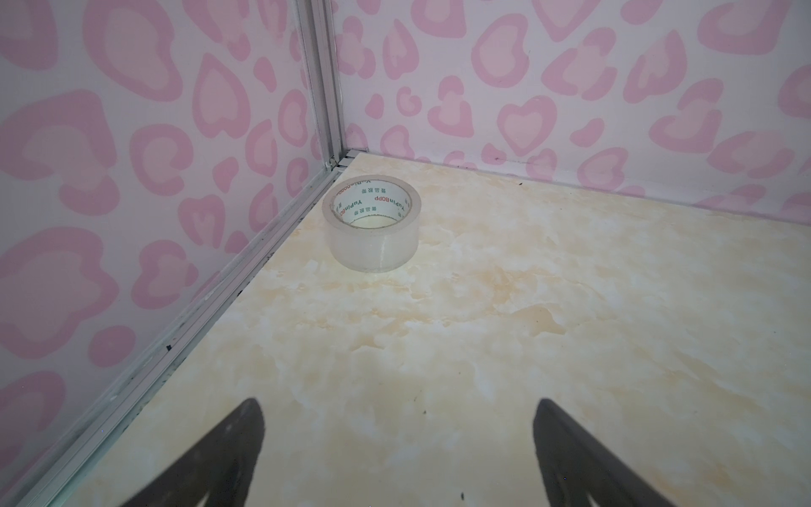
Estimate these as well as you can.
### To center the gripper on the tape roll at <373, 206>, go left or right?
Pretty sure it's left.

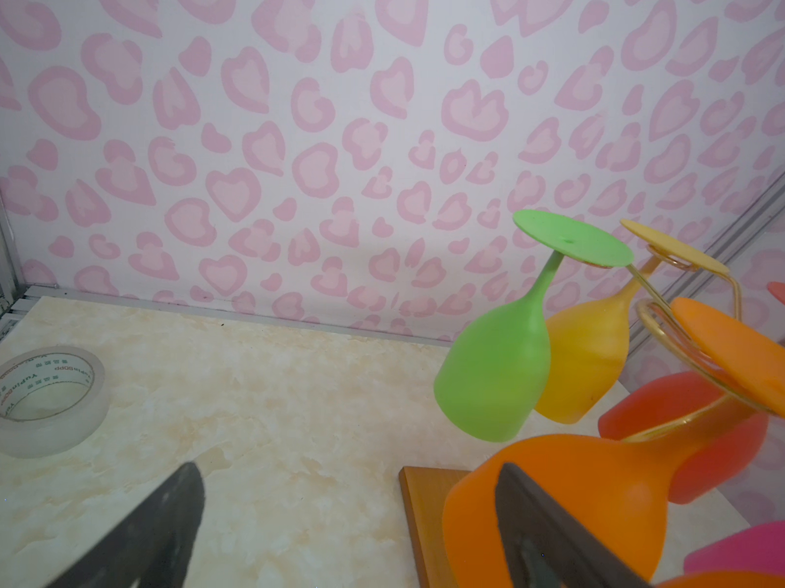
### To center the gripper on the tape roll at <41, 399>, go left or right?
Pretty sure it's left.

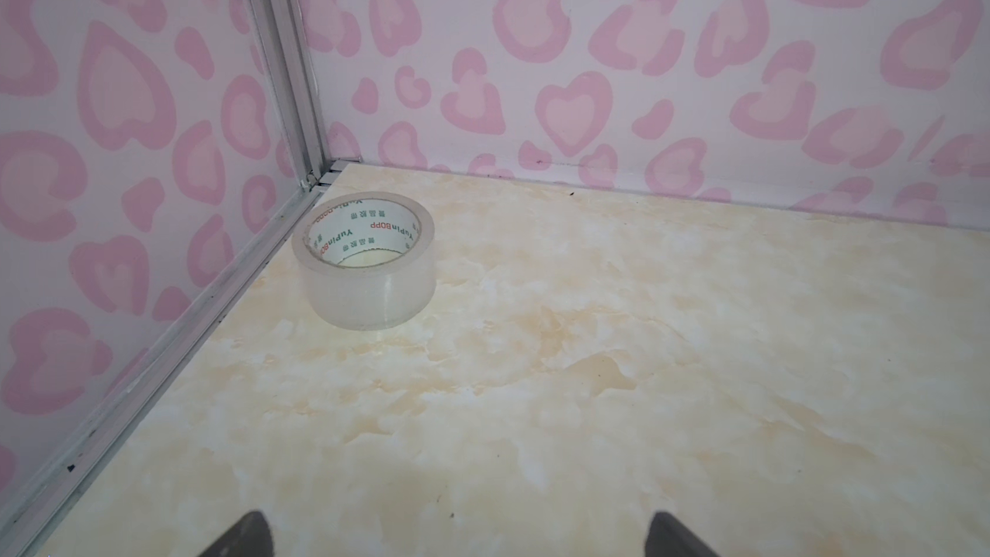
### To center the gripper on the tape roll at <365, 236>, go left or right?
Pretty sure it's left.

